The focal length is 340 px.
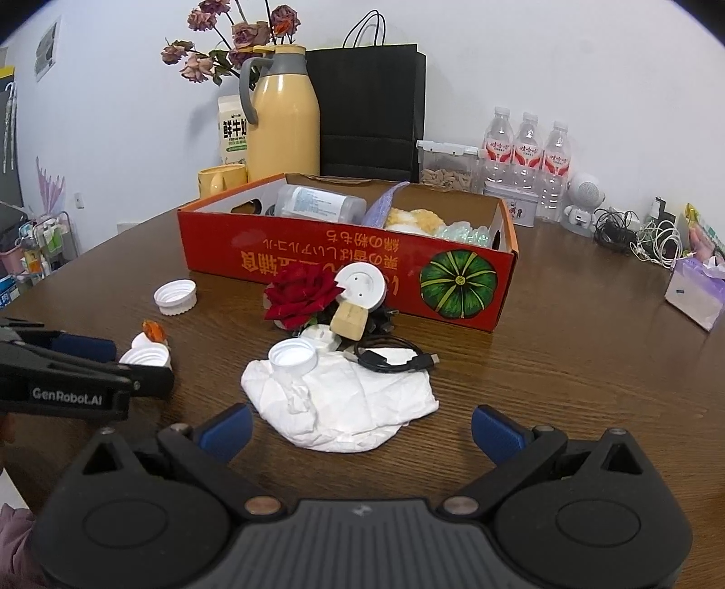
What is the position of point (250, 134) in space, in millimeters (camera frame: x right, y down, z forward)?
(-201, -343, 508)

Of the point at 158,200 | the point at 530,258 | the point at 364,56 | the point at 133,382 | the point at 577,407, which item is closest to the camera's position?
the point at 133,382

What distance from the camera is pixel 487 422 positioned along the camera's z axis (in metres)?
0.118

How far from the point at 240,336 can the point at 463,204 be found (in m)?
0.331

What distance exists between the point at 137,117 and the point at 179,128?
0.845ft

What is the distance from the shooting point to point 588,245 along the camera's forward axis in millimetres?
513

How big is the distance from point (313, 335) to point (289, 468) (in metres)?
0.099

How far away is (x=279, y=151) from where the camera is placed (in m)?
0.516

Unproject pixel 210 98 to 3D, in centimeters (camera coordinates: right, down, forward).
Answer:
(-43.7, -65.2, 72.7)

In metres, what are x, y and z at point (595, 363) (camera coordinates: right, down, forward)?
(0.194, 0.031, 0.233)

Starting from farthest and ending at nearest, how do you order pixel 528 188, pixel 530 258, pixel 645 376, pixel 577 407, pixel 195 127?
pixel 195 127 > pixel 528 188 > pixel 530 258 > pixel 645 376 > pixel 577 407

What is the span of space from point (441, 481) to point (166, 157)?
1185 mm

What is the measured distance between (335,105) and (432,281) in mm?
530

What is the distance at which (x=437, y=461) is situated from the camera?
163 millimetres

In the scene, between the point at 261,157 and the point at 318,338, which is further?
the point at 261,157

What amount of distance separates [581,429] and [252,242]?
30.0 centimetres

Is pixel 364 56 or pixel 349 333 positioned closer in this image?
pixel 349 333

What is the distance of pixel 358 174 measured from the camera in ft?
2.061

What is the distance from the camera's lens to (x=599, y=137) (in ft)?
1.639

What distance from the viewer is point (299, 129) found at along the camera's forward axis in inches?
19.94

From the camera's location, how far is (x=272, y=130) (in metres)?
0.492

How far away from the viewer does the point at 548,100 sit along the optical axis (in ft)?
1.652

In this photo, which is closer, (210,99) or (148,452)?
(148,452)
